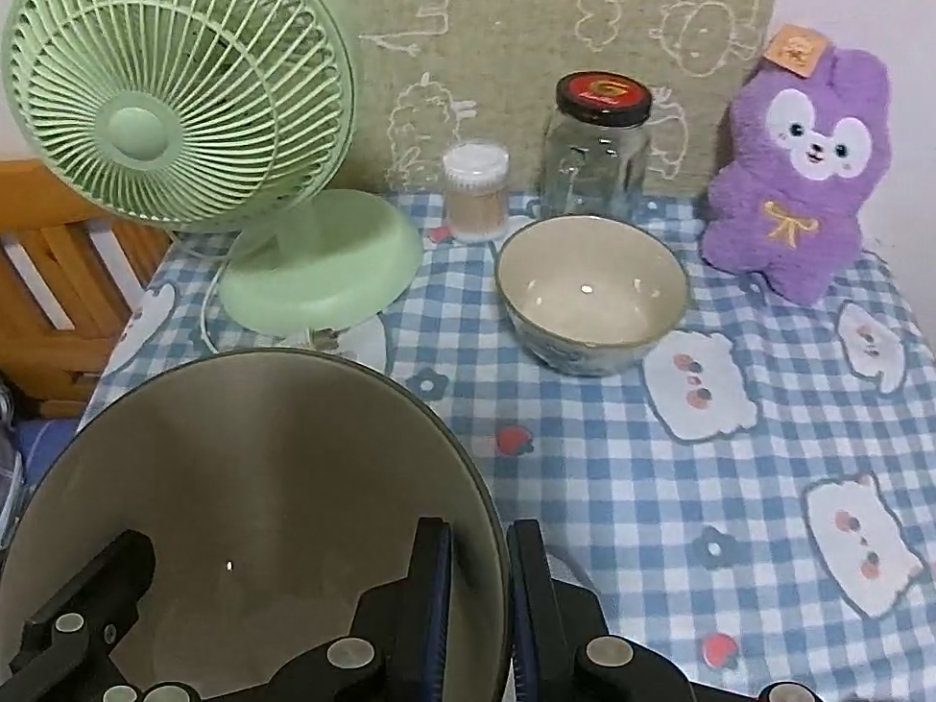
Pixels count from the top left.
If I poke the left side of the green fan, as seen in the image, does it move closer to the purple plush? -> Yes
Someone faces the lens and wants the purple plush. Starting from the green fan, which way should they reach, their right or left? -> Left
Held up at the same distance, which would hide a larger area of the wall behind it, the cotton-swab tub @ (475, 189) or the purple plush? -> The purple plush
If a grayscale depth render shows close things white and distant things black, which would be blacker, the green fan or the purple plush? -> The purple plush
